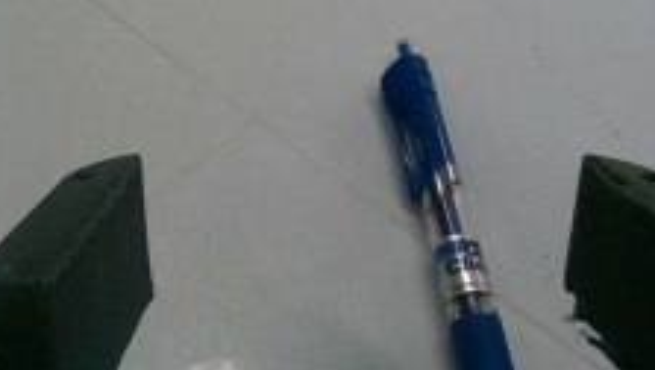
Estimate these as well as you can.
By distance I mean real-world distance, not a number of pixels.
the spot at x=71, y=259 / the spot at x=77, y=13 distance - 17 cm.
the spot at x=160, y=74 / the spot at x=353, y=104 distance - 6 cm.
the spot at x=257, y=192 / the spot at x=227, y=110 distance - 3 cm.
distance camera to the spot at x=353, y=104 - 20 cm.
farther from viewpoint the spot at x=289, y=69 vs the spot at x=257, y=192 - The spot at x=289, y=69.
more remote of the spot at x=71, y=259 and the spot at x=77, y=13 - The spot at x=77, y=13.
